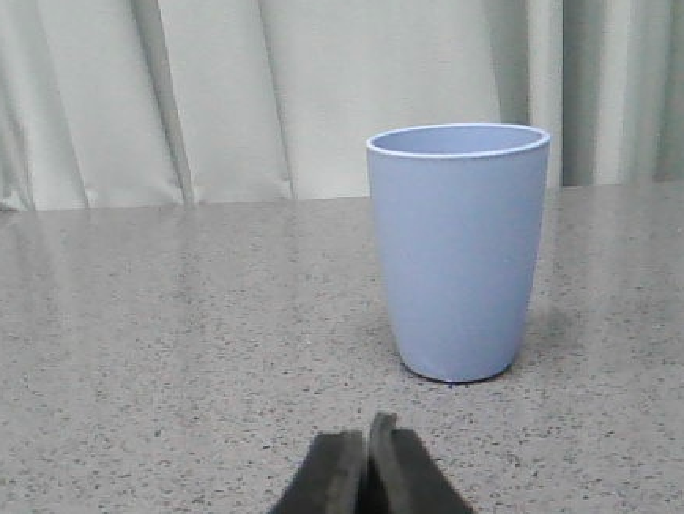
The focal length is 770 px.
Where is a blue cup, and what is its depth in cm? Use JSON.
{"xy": [454, 188], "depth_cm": 30.2}
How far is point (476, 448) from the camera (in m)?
0.298
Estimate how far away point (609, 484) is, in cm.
27.4
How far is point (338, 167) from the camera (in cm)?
65.7
